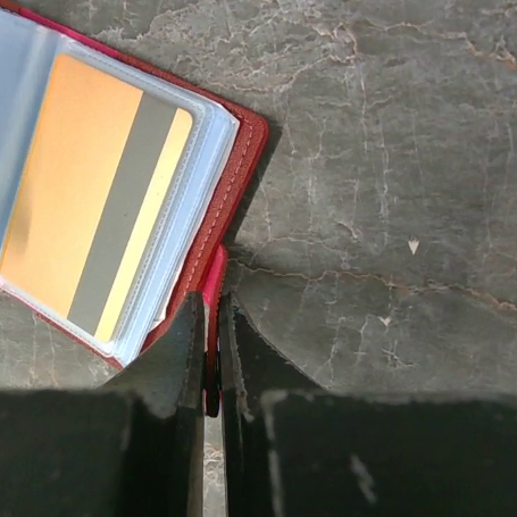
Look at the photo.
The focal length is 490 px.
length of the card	86 millimetres
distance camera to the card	159 millimetres
